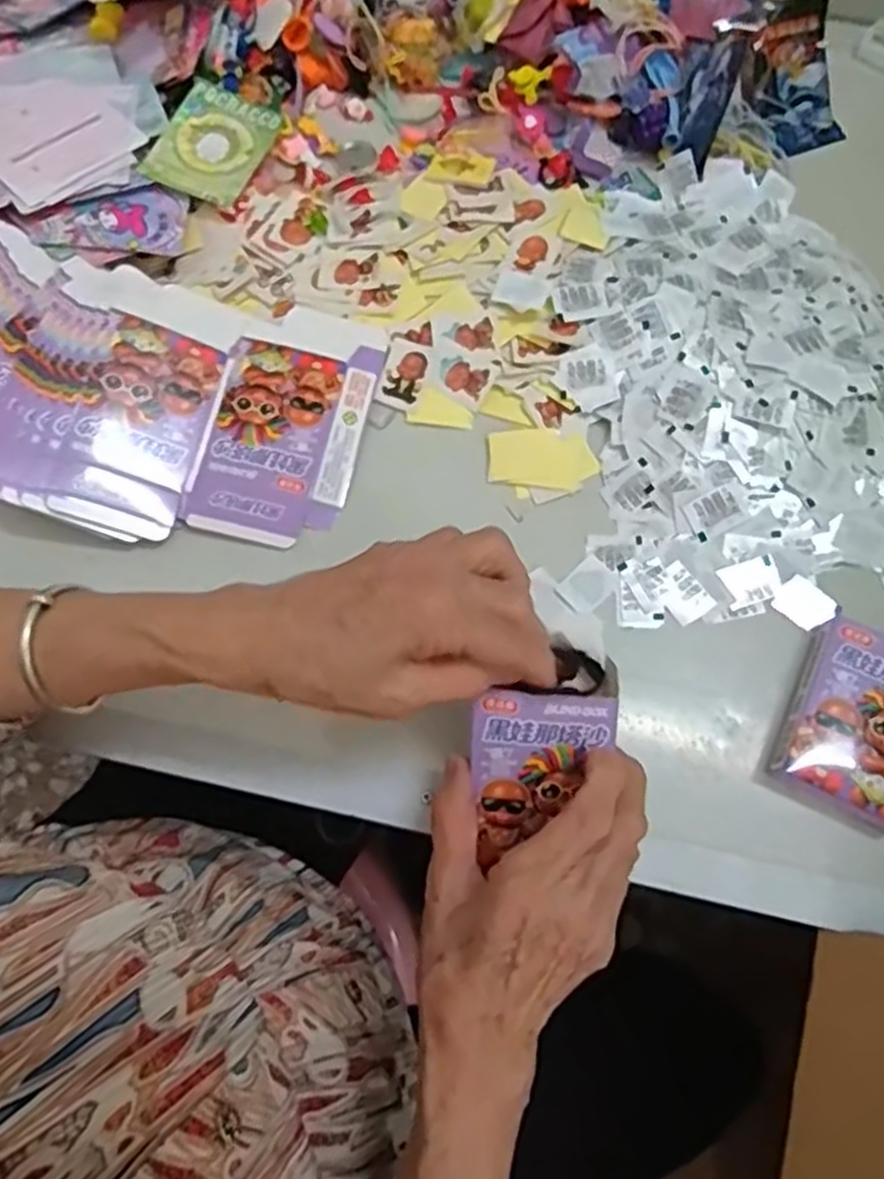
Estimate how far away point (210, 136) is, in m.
0.484
